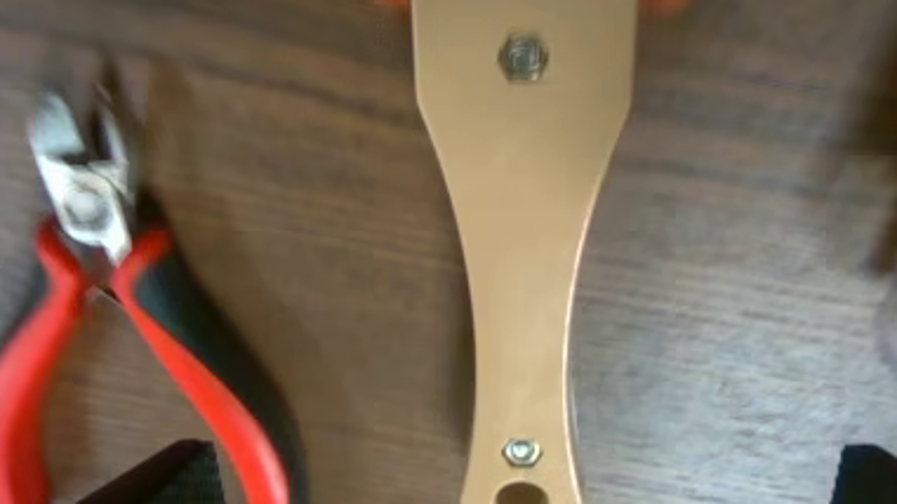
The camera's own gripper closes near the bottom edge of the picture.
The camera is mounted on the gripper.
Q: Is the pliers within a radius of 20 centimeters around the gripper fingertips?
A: Yes
